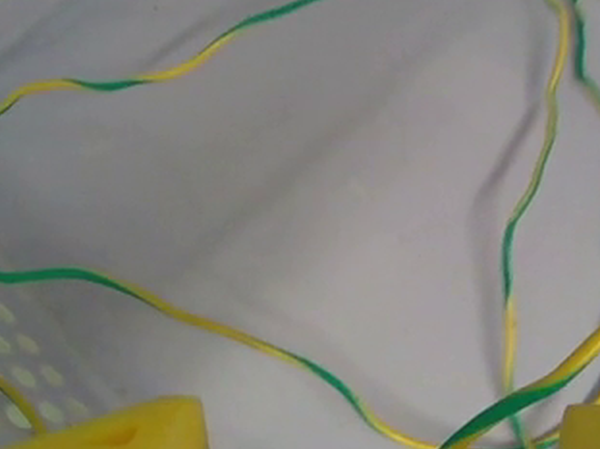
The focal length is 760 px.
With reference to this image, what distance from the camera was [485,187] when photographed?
26.8cm

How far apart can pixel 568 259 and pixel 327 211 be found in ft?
0.286

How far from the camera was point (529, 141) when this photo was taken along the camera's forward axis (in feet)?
0.879

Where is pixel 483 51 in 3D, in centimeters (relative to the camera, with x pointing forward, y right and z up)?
(27.9, 7.0, 6.6)

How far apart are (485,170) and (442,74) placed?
4.1cm

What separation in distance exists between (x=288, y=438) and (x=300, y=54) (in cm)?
14.2

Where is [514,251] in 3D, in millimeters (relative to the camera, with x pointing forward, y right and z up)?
(261, 75, -9)

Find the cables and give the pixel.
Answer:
[218, 43]

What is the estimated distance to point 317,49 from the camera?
29.4 centimetres

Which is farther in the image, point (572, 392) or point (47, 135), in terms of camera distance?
point (47, 135)

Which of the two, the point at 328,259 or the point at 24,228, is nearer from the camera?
the point at 328,259

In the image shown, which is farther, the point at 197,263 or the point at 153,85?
the point at 153,85

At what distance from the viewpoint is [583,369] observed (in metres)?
0.249

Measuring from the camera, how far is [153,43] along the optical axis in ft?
1.017

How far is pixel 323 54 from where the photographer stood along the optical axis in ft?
0.961

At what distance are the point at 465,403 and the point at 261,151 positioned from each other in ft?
0.385

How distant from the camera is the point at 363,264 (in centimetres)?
27.2

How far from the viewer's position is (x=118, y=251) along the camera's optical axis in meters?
0.293
